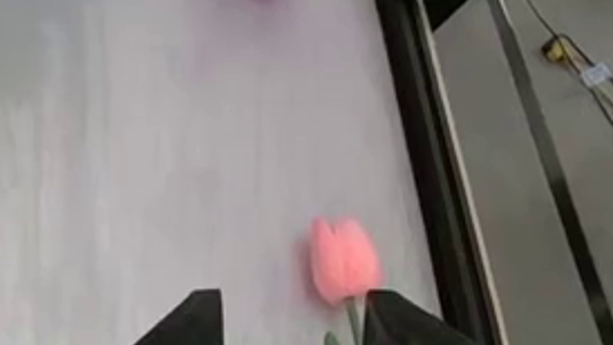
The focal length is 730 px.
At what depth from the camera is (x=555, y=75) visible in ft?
7.914

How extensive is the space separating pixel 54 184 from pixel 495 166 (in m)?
1.794

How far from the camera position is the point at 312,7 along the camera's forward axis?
0.487 m

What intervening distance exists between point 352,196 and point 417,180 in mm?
54

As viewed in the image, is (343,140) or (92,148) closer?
(92,148)

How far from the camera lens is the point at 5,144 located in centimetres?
32.2

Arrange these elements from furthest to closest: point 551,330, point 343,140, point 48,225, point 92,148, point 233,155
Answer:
point 551,330, point 343,140, point 233,155, point 92,148, point 48,225

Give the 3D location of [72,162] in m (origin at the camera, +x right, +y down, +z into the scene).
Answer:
(-0.112, -0.005, 0.336)

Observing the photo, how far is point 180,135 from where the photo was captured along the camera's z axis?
0.379 m

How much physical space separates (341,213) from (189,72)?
0.116 metres

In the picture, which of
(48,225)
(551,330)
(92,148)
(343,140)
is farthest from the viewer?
(551,330)

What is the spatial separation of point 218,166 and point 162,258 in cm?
6.6

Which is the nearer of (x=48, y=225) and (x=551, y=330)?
(x=48, y=225)

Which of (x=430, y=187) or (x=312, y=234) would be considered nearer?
(x=312, y=234)

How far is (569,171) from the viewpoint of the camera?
218.1 cm

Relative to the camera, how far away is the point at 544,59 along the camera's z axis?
2418 mm

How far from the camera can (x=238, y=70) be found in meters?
0.424

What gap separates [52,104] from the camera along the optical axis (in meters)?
0.346

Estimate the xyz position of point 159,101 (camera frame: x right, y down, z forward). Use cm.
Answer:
(-7.9, -3.7, 38.2)

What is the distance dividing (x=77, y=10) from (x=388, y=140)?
202 millimetres

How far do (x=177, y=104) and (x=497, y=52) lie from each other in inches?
80.52

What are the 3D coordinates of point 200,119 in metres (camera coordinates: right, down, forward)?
(-0.058, -0.028, 0.391)

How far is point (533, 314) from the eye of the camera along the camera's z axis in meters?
1.793
